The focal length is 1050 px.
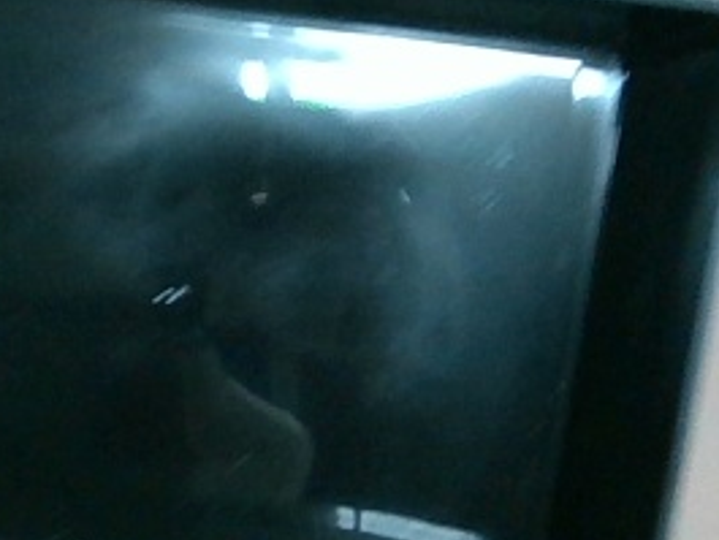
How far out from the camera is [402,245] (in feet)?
1.312

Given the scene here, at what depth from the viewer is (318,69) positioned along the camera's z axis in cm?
38.9

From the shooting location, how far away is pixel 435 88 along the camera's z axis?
392 millimetres

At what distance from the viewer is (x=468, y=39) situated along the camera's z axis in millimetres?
388

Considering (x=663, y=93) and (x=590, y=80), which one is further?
(x=590, y=80)

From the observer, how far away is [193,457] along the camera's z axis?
1.343 ft

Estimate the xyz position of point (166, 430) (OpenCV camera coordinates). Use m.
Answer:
(-0.076, 0.063, 0.408)

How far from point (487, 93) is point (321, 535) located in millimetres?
181

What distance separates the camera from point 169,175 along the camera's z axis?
1.292 feet

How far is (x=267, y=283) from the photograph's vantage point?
401 mm

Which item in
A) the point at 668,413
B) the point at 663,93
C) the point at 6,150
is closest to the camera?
the point at 668,413

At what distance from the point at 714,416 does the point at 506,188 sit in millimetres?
118

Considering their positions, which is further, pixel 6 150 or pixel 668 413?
pixel 6 150

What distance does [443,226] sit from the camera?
0.399m

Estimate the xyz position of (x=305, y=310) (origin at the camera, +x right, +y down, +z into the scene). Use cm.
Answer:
(-2.2, 1.6, 40.3)

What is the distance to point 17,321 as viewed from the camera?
400 mm

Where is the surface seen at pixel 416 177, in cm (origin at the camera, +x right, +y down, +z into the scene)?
(2.0, -3.4, 39.6)

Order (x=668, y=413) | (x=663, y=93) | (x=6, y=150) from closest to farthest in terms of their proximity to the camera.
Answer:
(x=668, y=413), (x=663, y=93), (x=6, y=150)

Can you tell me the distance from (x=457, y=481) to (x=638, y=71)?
0.545ft

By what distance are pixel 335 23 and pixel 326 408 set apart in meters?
0.146

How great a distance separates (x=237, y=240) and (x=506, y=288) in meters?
0.103

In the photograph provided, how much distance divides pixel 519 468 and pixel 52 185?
0.687ft
